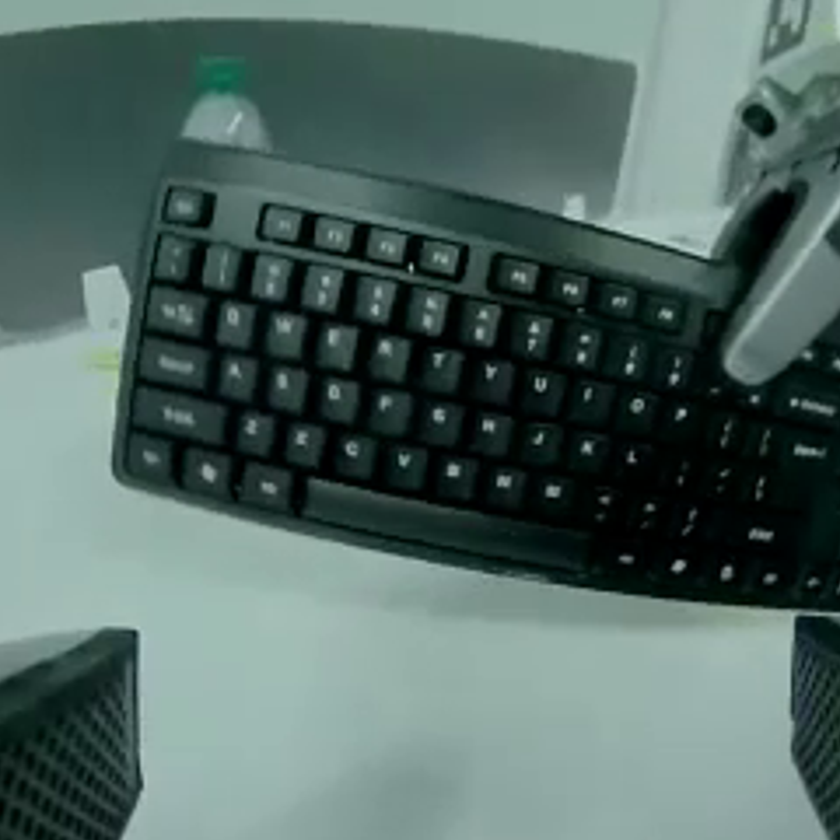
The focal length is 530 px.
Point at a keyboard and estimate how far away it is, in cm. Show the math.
Pixel: (355, 358)
Edge pixels: (532, 575), (607, 233)
Apparent span = √((607 - 532)² + (575 - 233)²) = 350 px
Physical span ≈ 13.3 cm
Depth = focal length · physical span / apparent span = 530 · 13.3 / 350 = 20.1 cm
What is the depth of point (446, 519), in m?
0.190
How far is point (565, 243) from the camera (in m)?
0.191
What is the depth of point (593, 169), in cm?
74.3
